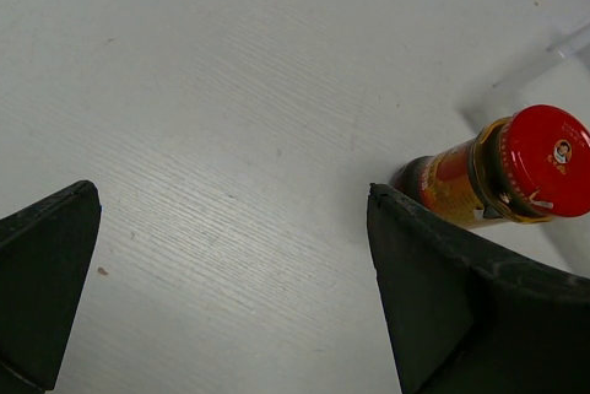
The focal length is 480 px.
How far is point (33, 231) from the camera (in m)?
0.10
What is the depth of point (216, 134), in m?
0.36
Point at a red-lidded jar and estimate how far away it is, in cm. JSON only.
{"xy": [531, 169], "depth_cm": 26.1}
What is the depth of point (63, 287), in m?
0.12
